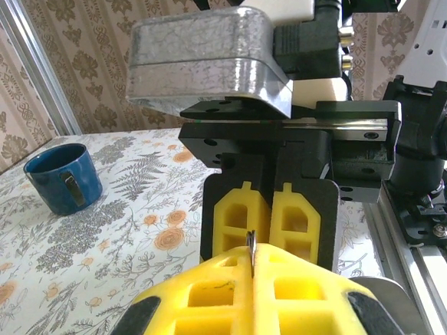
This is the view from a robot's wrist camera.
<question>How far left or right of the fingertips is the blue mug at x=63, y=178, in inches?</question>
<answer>left 10.6 inches</answer>
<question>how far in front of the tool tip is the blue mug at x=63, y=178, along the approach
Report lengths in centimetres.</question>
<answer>29.8 centimetres</answer>
